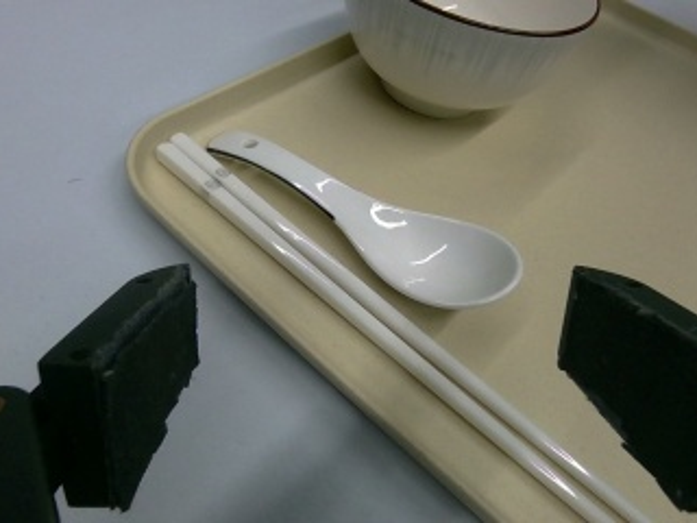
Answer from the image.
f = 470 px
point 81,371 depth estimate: 6 centimetres.
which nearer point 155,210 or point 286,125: Point 155,210.
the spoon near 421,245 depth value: 18 centimetres.
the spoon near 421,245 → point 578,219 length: 9 centimetres.
